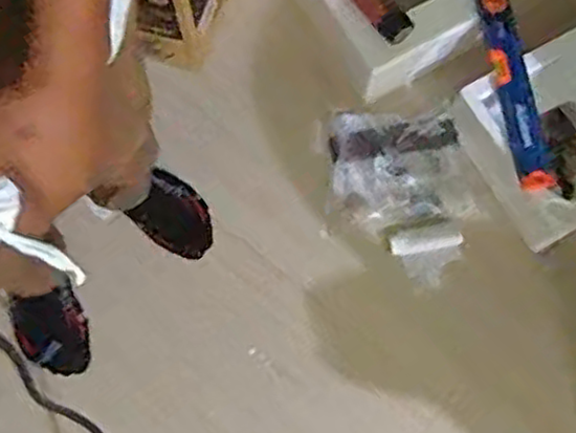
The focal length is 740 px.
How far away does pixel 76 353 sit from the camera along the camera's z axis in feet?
3.820

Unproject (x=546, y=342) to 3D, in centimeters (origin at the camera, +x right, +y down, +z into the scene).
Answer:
(42.3, 20.6, 122.3)

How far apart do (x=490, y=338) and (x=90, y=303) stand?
2.137ft

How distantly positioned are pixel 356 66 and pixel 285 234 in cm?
30.8

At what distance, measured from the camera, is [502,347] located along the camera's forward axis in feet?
4.004

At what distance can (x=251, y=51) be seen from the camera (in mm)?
1290

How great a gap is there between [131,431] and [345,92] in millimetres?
643

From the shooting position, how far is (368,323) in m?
1.214

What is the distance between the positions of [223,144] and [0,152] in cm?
80.9

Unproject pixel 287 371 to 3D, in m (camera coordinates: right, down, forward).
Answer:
(-0.001, 0.248, 1.198)

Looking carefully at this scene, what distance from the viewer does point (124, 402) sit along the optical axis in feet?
3.798

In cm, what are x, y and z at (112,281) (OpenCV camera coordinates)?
(-28.6, 10.5, 121.2)

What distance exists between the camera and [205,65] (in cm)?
129.2

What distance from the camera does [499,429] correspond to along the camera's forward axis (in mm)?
1192

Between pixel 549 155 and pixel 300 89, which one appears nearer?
pixel 549 155

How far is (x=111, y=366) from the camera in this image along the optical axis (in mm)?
1175

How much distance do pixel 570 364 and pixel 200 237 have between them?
2.103ft

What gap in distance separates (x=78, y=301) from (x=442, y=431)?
61.2 centimetres

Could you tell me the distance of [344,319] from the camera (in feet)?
3.991
